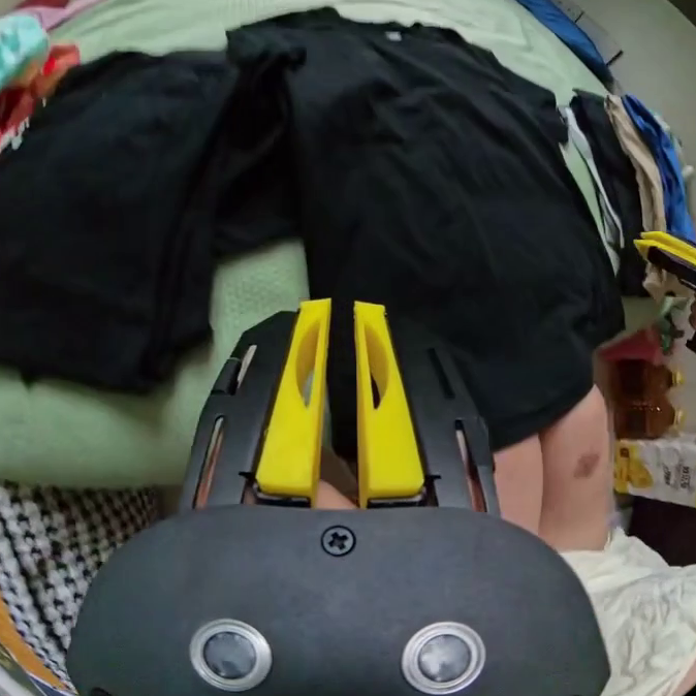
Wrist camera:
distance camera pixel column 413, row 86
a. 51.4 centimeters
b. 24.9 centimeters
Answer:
b
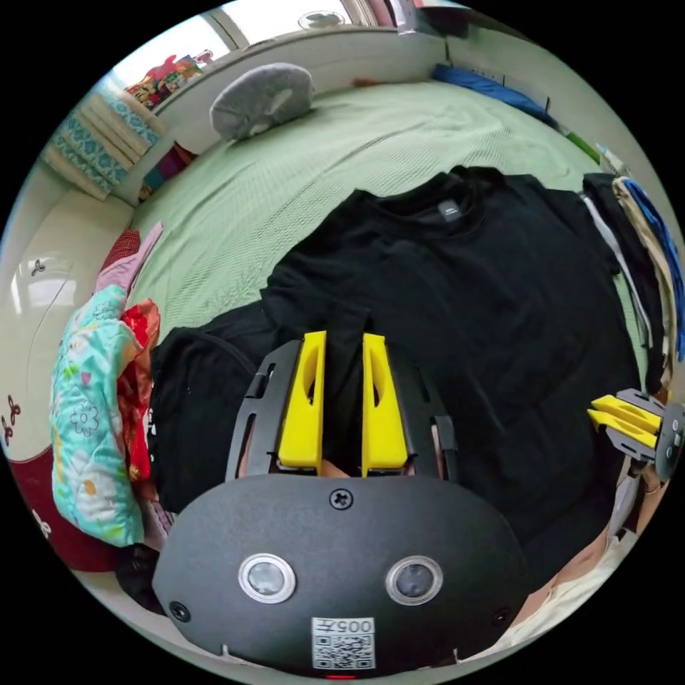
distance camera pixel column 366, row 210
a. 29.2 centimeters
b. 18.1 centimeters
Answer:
b
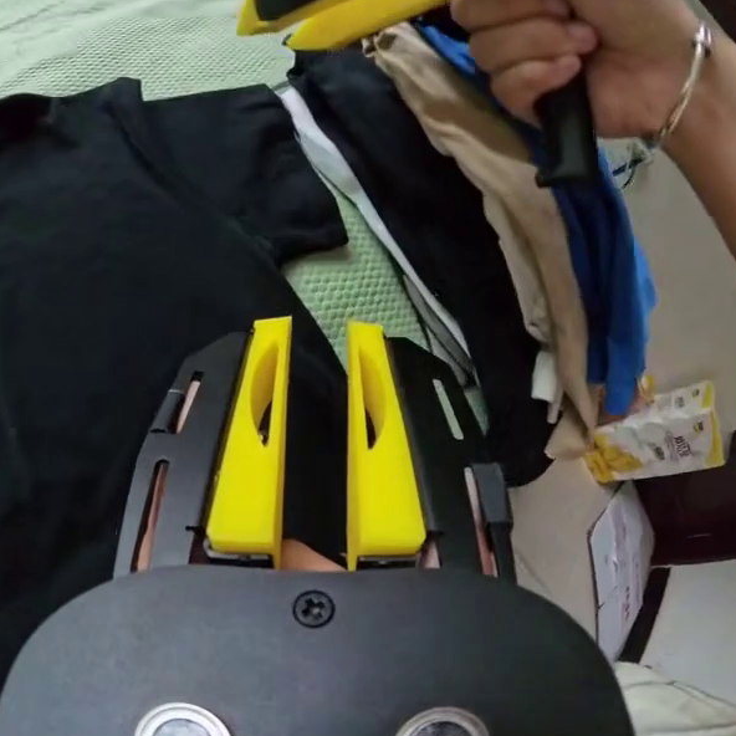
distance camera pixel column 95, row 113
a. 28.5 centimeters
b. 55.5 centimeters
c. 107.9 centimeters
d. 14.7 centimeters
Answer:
d
